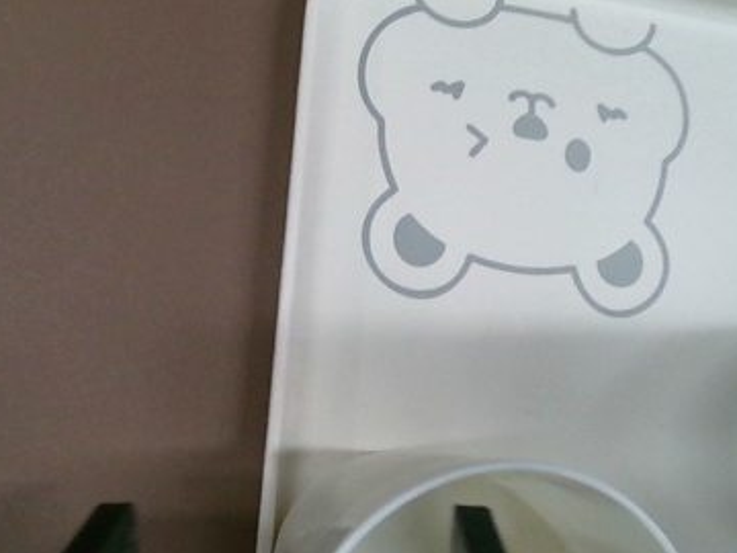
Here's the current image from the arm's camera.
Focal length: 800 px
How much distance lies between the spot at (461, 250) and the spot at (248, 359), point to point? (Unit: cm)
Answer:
7 cm.
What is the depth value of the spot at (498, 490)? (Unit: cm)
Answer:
21 cm.
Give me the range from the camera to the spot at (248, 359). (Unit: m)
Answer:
0.21 m.
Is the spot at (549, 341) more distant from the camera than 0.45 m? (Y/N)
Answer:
N.
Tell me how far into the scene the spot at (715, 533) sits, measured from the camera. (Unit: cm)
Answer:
24 cm.
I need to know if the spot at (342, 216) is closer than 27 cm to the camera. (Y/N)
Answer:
Y.
